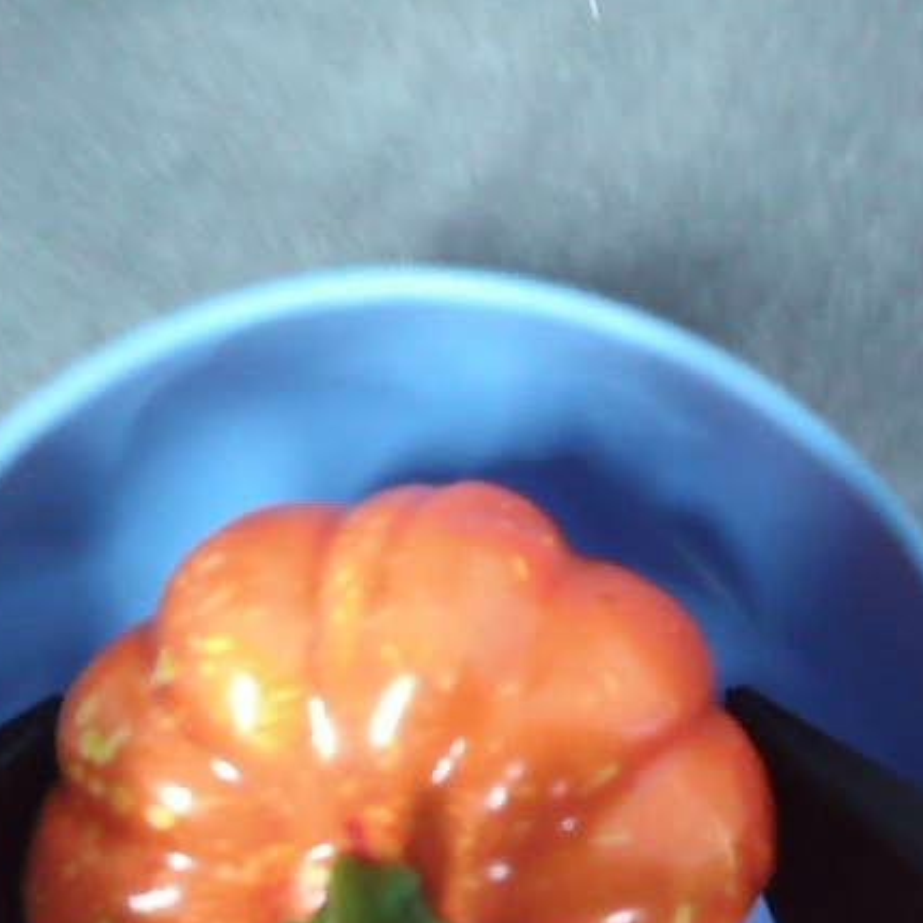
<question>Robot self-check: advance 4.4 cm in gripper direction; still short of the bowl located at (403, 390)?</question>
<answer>no</answer>
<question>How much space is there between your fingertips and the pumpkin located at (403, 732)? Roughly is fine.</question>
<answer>about 4 cm</answer>
